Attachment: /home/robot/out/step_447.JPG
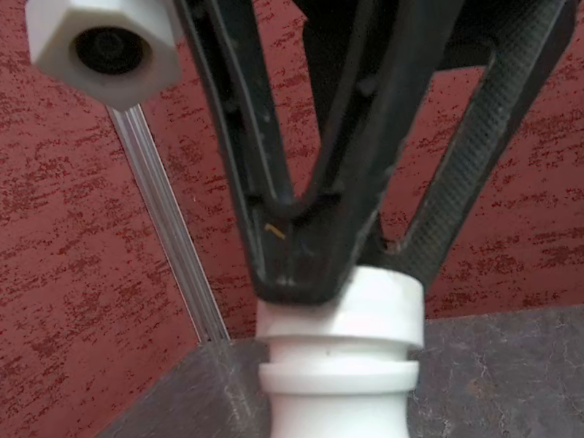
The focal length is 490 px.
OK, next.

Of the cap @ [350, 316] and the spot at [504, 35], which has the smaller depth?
cap @ [350, 316]
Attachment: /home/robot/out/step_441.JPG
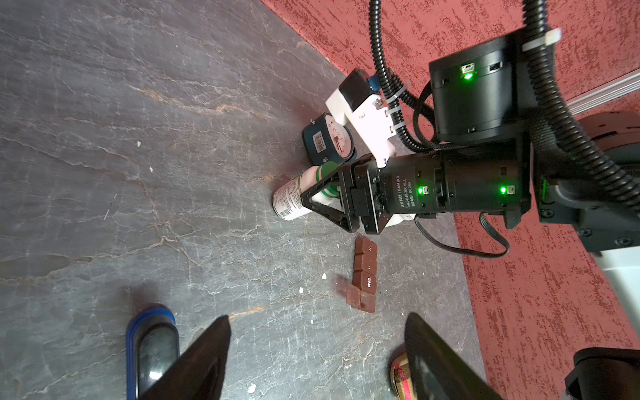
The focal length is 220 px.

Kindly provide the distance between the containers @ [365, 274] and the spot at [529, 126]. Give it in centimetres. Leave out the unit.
29.9
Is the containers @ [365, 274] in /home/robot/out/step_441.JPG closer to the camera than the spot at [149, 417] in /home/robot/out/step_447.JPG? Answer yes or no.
yes
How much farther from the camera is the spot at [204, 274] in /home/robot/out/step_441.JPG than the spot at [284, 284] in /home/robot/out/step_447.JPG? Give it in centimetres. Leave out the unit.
17.2
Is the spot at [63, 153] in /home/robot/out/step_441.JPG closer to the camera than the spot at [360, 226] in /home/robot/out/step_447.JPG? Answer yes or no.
no
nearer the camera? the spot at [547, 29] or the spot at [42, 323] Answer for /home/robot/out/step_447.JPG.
spot at [547, 29]
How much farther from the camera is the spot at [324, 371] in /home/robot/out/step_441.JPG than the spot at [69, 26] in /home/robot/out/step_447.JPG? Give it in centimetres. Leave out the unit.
17.0
